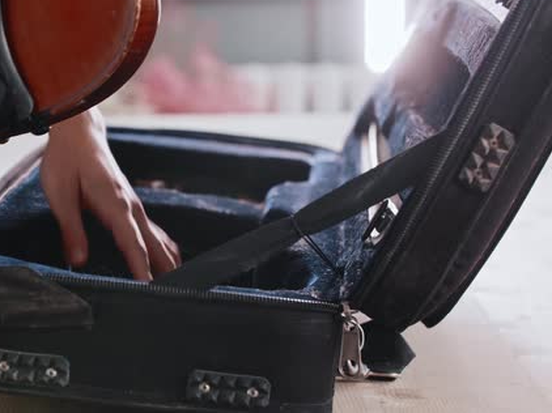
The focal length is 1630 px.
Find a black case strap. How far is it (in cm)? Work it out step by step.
Location: (305, 220)
Endpoints: (153, 282), (441, 139)
Apparent span = sqrt((441 - 153)**2 + (282 - 139)**2) = 322 px
Actual span ~ 20.4 cm
Distance = focal length * actual span / apparent span = 1630 * 20.4 / 322 = 103.3 cm
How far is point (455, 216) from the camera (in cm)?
100.5
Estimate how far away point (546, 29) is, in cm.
97.4
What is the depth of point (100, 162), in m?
1.18
